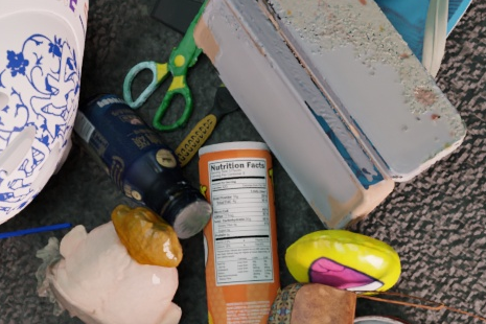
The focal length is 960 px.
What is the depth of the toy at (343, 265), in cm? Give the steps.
Edge pixels: (286, 250), (401, 270)
Actual span ≈ 9.5 cm
Span in the image = sqrt((401 - 286)^2 + (270 - 250)^2) = 117 px
Depth = focal length * actual span / span in the image = 960 * 9.5 / 117 = 77.9 cm
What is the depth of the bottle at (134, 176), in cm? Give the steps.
Edge pixels: (91, 100), (197, 234)
Actual span ≈ 14.5 cm
Span in the image = sqrt((197 - 91)^2 + (234 - 100)^2) = 171 px
Depth = focal length * actual span / span in the image = 960 * 14.5 / 171 = 81.4 cm
